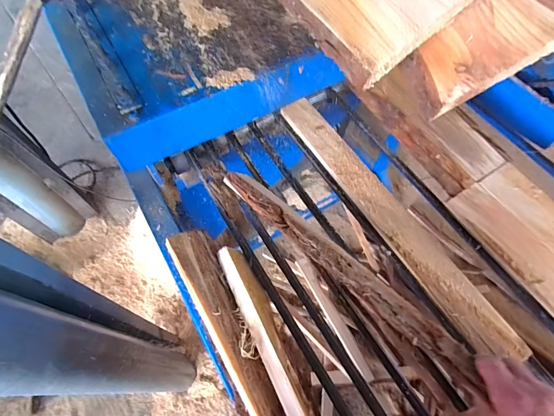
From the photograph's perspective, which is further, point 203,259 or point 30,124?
point 30,124

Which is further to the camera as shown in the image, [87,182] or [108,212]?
[87,182]

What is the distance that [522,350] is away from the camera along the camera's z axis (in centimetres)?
40.5

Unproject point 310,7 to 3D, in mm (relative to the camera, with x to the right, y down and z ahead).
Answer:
(46, -277, 453)

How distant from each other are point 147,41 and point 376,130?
15.71 inches

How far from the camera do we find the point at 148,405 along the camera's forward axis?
1134 mm

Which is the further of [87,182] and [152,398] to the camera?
[87,182]

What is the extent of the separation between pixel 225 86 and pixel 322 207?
0.922 metres

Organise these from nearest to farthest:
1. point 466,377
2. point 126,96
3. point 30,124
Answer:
1. point 466,377
2. point 126,96
3. point 30,124

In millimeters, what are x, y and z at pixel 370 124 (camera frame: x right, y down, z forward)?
(171, -154, 601)

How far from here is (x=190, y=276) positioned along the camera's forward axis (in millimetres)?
417

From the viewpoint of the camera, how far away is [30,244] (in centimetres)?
152.9

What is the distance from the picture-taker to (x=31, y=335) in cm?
37.7

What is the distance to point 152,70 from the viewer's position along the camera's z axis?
449mm

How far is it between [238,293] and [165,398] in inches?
37.67

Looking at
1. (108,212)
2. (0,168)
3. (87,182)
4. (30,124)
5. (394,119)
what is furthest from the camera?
(30,124)

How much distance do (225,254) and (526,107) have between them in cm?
63.1

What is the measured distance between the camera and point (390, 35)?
0.398m

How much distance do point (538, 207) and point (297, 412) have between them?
0.453m

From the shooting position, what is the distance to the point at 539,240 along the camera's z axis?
47.3 centimetres

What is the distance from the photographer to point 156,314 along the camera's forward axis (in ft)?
4.139

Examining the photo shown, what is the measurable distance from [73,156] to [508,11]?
1954 millimetres

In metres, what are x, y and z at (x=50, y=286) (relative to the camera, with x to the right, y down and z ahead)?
(-0.337, 0.117, 0.488)
